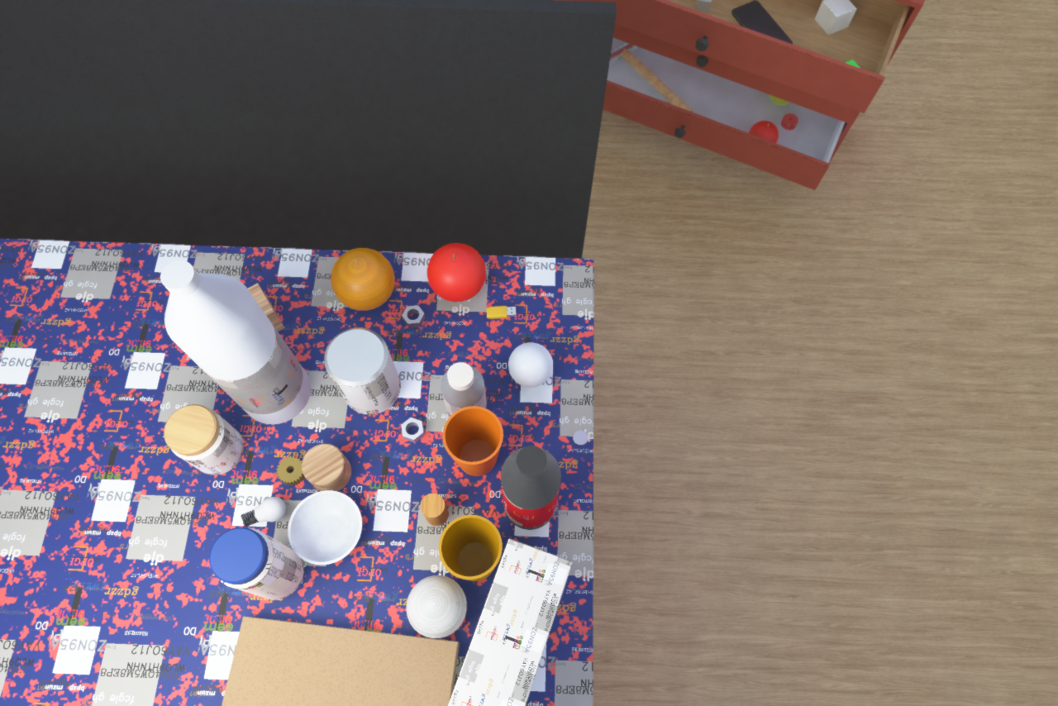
does pixel x=283, y=597 sit closer to the lens than the nut at pixel x=411, y=311 does Answer: yes
does the gear at pixel x=286, y=469 sit closer to the lens than pixel x=655, y=703 does Answer: yes
does pixel x=425, y=613 sit closer to the lens than pixel x=478, y=221 does Answer: yes
does the cup at pixel x=473, y=439 sit closer to the lens than pixel x=851, y=50 does Answer: yes
What is the depth value of the bowl at pixel x=325, y=527? A rough figure will do. Answer: 36 inches
How far off is pixel x=280, y=328 from whoever took this picture? A rough figure will do. Answer: 40 inches
